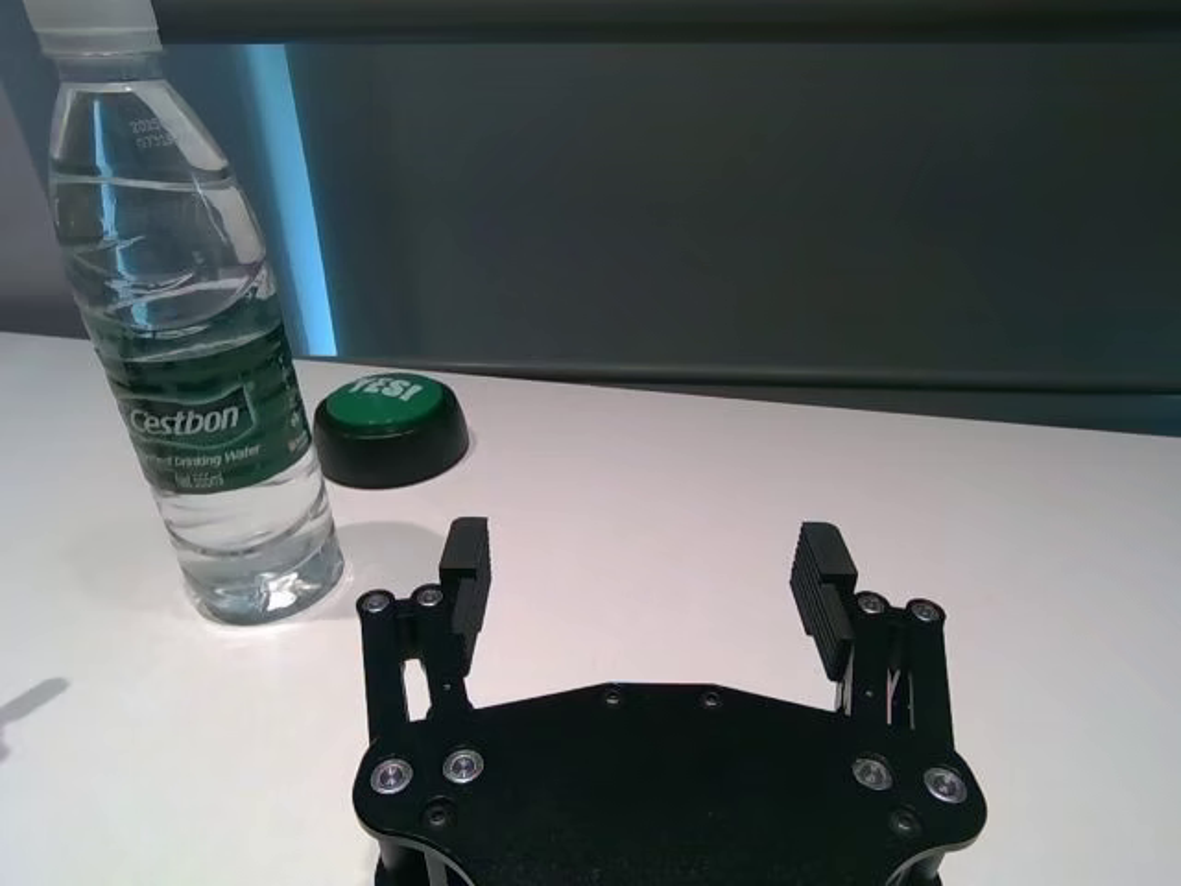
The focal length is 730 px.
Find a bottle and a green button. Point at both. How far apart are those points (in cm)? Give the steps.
Bottle: at (157, 231), depth: about 21.2 cm
Green button: at (395, 401), depth: about 37.7 cm
Difference in the image plane: about 4.6 cm
Depth difference = 37.7 - 21.2 = 16.5 cm
Straight-line distance = sqrt(difference in the image plane^2 + depth difference^2) = sqrt(4.6^2 + 16.5^2) = 17.1 cm
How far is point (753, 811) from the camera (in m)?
0.095
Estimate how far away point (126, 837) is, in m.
0.213
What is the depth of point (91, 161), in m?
0.202
